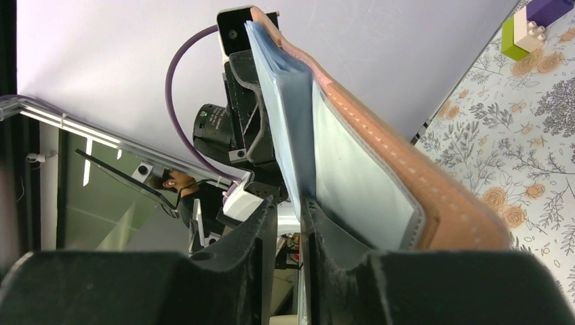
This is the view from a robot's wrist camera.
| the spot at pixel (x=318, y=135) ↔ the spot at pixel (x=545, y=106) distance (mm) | 420 |
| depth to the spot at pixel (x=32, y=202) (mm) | 2798 |
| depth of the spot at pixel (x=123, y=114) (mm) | 759 |
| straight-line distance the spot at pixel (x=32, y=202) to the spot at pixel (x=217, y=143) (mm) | 3470 |
